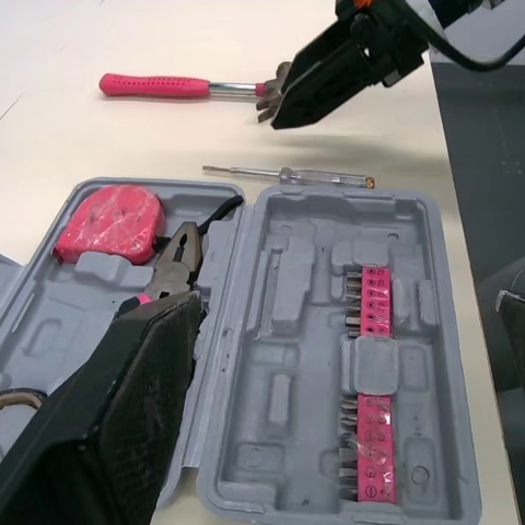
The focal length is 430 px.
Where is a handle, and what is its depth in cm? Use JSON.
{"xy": [112, 84], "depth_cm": 38.4}
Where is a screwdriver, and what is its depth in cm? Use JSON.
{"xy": [311, 177], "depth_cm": 31.8}
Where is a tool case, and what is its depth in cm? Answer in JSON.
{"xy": [272, 350], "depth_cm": 22.7}
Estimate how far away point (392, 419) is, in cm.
20.5
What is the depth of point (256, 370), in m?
0.22
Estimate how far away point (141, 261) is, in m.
0.27
